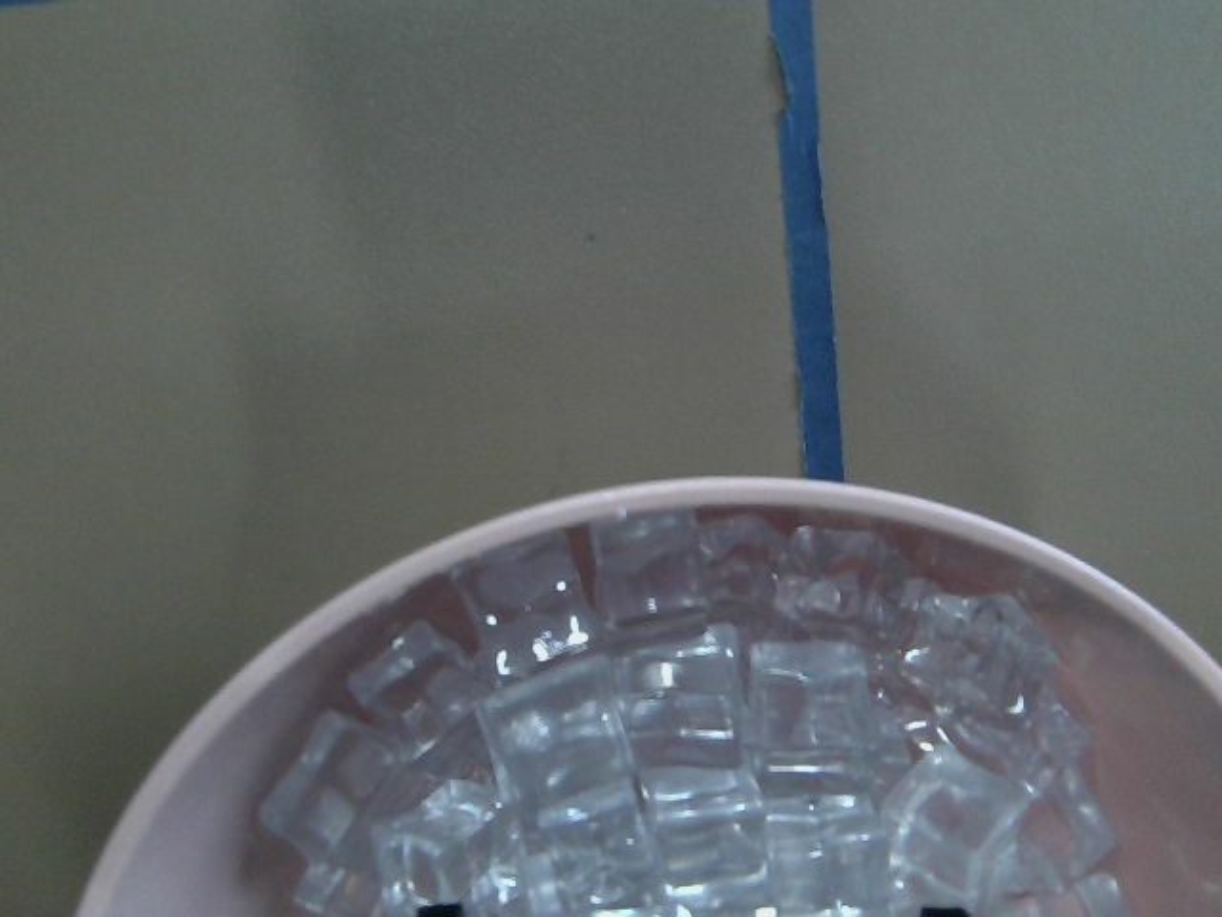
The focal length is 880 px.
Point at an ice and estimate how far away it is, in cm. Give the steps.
Location: (524, 597)
Edges: (476, 626), (582, 586)
Apparent span = √((582 − 476)² + (626 − 586)²) = 113 px
Physical span ≈ 2.1 cm
Distance = focal length × physical span ÷ apparent span = 880 × 2.1 ÷ 113 = 16.4 cm
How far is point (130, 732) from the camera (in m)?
0.22
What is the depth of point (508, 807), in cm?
17.2
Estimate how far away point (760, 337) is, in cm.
21.5
